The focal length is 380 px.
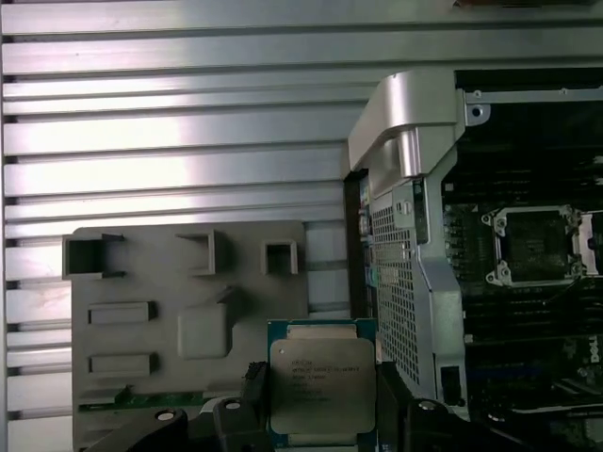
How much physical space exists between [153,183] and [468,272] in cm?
31.2

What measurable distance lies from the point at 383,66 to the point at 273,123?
127 mm

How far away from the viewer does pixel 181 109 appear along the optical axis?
364 millimetres

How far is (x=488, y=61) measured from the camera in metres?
0.380

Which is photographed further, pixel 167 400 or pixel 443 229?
pixel 167 400

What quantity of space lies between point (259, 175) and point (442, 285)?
0.720 ft

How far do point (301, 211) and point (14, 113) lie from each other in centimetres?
29.4

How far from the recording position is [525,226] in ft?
1.155

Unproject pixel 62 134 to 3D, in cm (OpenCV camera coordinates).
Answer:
(-23.0, -9.4, 35.8)

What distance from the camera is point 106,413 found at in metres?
0.337

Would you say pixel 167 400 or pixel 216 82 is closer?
pixel 167 400

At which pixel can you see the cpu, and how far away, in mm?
(320, 380), 150 mm

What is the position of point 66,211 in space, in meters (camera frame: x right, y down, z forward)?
(-0.224, -0.019, 0.355)

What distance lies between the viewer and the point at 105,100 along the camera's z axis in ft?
1.186

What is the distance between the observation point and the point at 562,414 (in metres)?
0.274

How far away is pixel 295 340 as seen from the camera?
0.152 meters

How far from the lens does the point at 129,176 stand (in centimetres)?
35.8

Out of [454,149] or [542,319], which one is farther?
[542,319]
